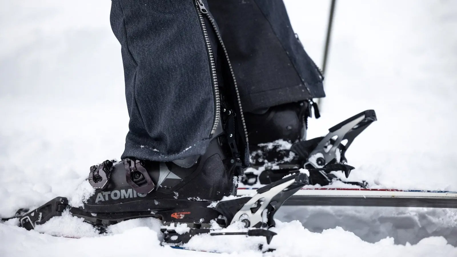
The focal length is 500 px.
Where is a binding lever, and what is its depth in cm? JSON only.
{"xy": [262, 202], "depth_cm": 91.8}
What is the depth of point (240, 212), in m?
0.926
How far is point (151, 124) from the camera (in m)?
0.927
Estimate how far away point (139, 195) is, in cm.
95.1
